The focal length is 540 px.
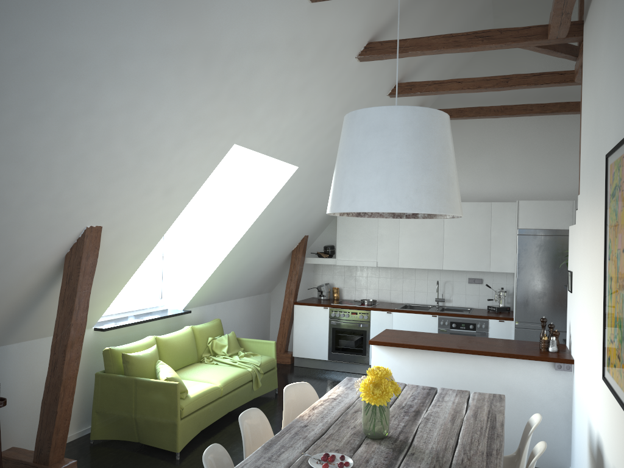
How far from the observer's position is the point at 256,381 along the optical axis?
5.77 meters

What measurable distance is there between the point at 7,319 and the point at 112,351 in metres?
1.04

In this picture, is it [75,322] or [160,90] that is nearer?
[160,90]

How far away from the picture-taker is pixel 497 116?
23.2 ft

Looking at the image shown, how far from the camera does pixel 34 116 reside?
2.78 metres

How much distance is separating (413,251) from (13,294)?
5.02 meters

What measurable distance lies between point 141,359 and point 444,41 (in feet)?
12.5

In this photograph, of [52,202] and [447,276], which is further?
[447,276]

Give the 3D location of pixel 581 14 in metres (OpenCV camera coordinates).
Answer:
(2.43, -1.98, 4.88)

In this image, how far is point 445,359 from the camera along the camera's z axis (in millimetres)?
4695

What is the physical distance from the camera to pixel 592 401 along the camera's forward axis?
3351 mm

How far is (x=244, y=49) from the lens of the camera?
366cm

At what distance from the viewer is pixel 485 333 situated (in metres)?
6.74

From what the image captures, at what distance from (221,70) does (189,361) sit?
324 centimetres

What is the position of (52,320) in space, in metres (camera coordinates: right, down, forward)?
(-2.08, 0.69, 4.32)

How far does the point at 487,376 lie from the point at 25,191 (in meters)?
3.75

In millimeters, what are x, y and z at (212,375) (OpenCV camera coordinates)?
(-977, 1392, 5333)

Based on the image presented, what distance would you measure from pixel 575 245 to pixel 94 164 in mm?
3698

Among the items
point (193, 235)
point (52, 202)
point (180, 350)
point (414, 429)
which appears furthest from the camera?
point (193, 235)

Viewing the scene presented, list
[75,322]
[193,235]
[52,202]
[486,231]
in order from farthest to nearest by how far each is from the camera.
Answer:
1. [486,231]
2. [193,235]
3. [75,322]
4. [52,202]

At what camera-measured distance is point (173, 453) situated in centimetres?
451

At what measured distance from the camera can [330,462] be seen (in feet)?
8.16

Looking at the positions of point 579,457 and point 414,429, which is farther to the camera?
point 579,457
